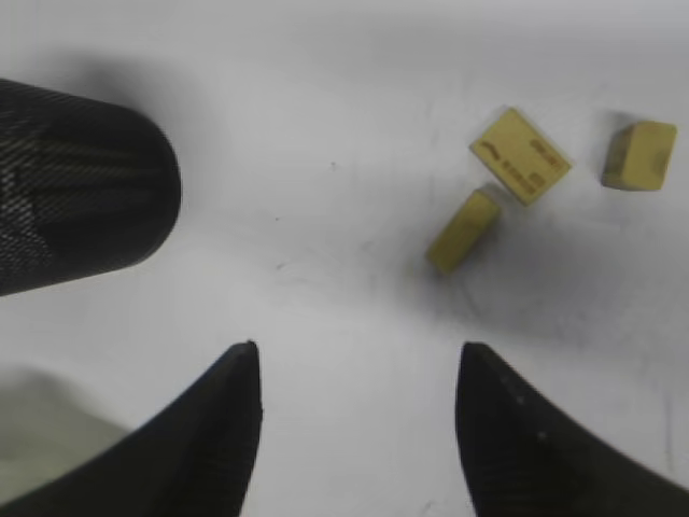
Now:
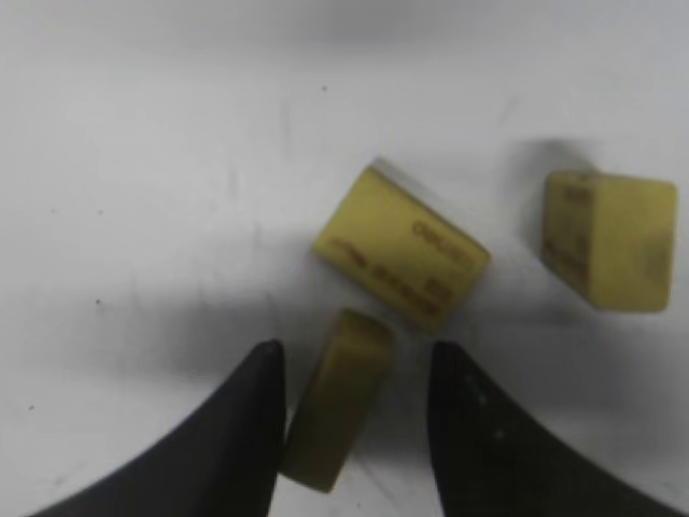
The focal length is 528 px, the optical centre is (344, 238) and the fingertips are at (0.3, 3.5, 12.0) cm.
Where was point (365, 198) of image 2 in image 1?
[505, 122]
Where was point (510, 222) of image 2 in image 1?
[587, 153]
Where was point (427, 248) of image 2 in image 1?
[536, 155]
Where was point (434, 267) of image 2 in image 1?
[538, 166]
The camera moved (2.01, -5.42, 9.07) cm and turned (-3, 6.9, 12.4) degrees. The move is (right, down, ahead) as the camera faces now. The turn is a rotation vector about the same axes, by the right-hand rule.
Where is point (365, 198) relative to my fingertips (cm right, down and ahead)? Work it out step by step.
In image 1: (505, 122)
Lens distortion: small
Corrected for the turn = (505, 122) rotated by (3, -6.9, -12.4) degrees = (409, 71)
Parallax in y = 71 - 198 = -127 px
Pixels from centre = 71 - 238 = -167 px
Depth = (focal length * move down - pixels from centre * move ahead) / parallax = (528 * (-5.42) - (-167) * 9.07) / (-127) = (-2861.76 - (-1514.69)) / (-127) = -1347.07 / (-127) = 10.6 cm
Right of the camera = (x - centre x) * depth / focal length = (365 - 344) * 10.6 / 528 = 0.4 cm
Down from the camera = (y - centre y) * depth / focal length = (198 - 238) * 10.6 / 528 = -0.8 cm
Offset = (right, down, depth) - fingertips = (0.4, -0.8, 10.6) - (0.3, 3.5, 12.0) = (0.1, -4.3, -1.4) cm
Is that point where the fingertips would close? no
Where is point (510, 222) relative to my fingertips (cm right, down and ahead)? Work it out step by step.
In image 1: (587, 153)
Lens distortion: small
Corrected for the turn = (587, 153) rotated by (3, -6.9, -12.4) degrees = (491, 87)
Parallax in y = 87 - 222 = -135 px
Pixels from centre = 87 - 238 = -151 px
Depth = (focal length * move down - pixels from centre * move ahead) / parallax = (528 * (-5.42) - (-151) * 9.07) / (-135) = (-2861.76 - (-1369.57)) / (-135) = -1492.19 / (-135) = 11.1 cm
Right of the camera = (x - centre x) * depth / focal length = (510 - 344) * 11.1 / 528 = 3.5 cm
Down from the camera = (y - centre y) * depth / focal length = (222 - 238) * 11.1 / 528 = -0.3 cm
Offset = (right, down, depth) - fingertips = (3.5, -0.3, 11.1) - (0.3, 3.5, 12.0) = (3.2, -3.8, -0.9) cm
Is that point where the fingertips would close? no
